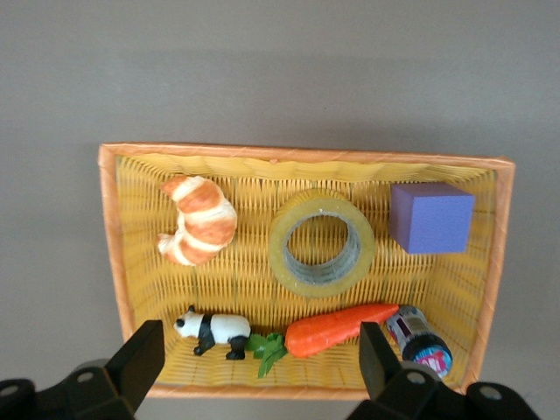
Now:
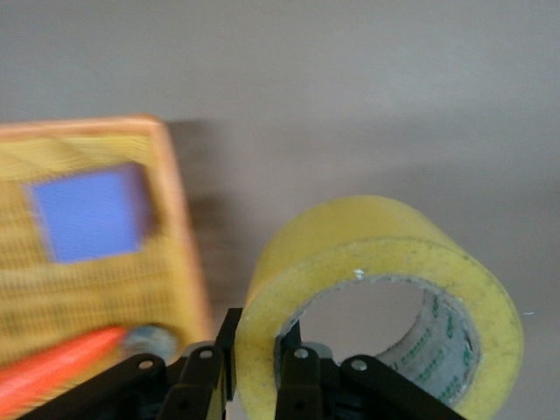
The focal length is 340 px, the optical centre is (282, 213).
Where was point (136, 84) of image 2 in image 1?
[458, 126]
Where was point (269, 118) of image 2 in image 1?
[544, 163]
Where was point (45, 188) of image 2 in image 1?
[425, 200]
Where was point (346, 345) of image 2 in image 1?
[544, 347]
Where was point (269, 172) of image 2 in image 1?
[530, 204]
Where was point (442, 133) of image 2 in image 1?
out of view
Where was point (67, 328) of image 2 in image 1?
[350, 300]
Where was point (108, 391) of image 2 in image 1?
on the gripper
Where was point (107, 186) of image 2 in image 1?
[468, 205]
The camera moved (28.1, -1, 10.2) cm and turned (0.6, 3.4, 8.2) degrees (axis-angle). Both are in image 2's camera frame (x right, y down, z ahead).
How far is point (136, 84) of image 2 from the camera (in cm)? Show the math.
Match in image 1: (458, 126)
Lens distortion: small
Corrected for the turn = (458, 126) rotated by (-0.6, -3.4, -8.2) degrees = (419, 110)
Disparity in x = 419 - 136 = 283 px
Pixels from centre = 419 - 282 = 137 px
Depth = (focal length × move right - pixels from centre × move ahead) / disparity = (340 × 28.1 - 137 × 10.2) / 283 = (9554 - 1397.4) / 283 = 8156.6 / 283 = 28.8 cm
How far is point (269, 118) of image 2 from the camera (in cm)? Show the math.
Match in image 1: (544, 163)
Lens distortion: small
Corrected for the turn = (544, 163) rotated by (-0.6, -3.4, -8.2) degrees = (504, 135)
Disparity in x = 504 - 269 = 235 px
Pixels from centre = 504 - 282 = 222 px
Depth = (focal length × move right - pixels from centre × move ahead) / disparity = (340 × 28.1 - 222 × 10.2) / 235 = (9554 - 2264.4) / 235 = 7289.6 / 235 = 31.0 cm
